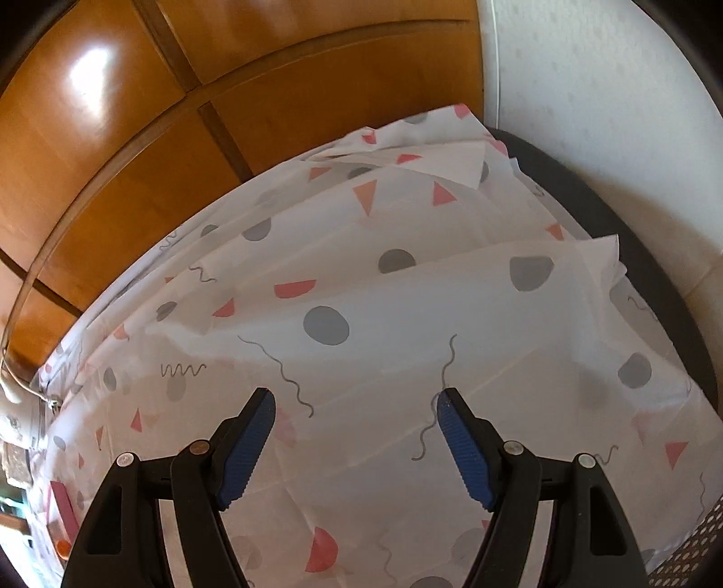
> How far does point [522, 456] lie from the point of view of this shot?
0.064 m or so.
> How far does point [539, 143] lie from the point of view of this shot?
0.285 m or so.
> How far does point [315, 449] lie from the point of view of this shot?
0.174 m or so.
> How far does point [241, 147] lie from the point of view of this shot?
0.267 m or so.
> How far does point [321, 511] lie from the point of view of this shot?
0.152 m or so.
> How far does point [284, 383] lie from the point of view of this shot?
0.202 m or so.
